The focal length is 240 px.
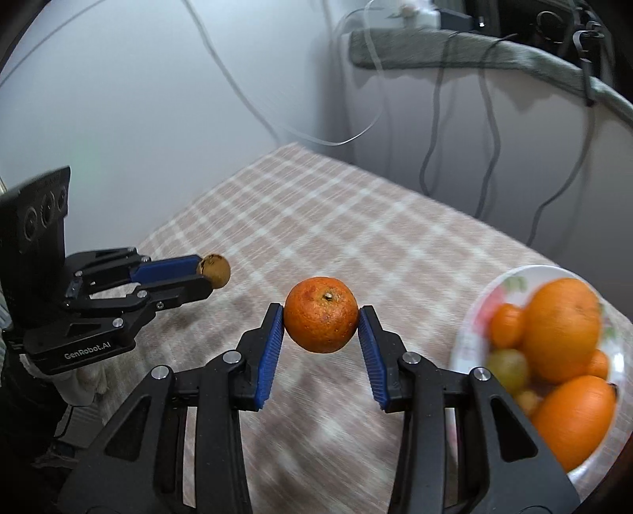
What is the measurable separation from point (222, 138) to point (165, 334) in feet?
0.980

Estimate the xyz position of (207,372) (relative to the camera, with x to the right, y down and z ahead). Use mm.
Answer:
(-36, 40, 66)

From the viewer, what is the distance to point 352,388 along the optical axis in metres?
0.145

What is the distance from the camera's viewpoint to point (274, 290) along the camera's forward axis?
21.2 cm

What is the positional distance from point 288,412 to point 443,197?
17.97 inches

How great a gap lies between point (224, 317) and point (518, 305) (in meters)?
0.242

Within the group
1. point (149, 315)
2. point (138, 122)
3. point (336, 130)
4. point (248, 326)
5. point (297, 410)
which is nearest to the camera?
point (149, 315)

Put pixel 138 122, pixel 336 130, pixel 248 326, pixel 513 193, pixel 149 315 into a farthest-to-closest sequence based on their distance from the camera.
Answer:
pixel 336 130 → pixel 513 193 → pixel 138 122 → pixel 248 326 → pixel 149 315

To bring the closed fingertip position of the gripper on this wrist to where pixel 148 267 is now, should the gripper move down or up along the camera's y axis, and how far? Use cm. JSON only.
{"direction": "up", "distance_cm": 2.4}

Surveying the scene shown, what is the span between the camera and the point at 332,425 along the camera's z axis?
12.9cm

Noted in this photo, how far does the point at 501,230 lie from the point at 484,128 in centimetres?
19.3

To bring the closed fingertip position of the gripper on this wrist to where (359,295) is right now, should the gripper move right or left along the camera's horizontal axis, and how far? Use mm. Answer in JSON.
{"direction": "right", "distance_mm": 32}

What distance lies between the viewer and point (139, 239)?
311 millimetres

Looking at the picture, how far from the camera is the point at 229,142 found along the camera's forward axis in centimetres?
35.1

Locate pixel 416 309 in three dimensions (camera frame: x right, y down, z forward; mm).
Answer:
(76, 46, 174)

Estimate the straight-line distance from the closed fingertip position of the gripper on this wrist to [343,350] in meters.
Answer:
0.054

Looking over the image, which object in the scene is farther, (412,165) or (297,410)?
(412,165)

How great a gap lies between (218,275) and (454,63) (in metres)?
0.407

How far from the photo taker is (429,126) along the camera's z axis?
1.186ft

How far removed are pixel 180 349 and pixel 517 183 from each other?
0.503m

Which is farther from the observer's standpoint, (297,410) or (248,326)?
(248,326)

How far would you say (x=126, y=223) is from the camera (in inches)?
11.20

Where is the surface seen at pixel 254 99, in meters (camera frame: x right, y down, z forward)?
(-0.106, -0.251, 0.338)

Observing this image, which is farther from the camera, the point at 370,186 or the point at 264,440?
the point at 370,186

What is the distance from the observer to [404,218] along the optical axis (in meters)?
0.238

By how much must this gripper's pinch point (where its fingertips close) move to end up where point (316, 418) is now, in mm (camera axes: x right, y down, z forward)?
(-2, 75, 5)

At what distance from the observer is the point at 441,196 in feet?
1.434
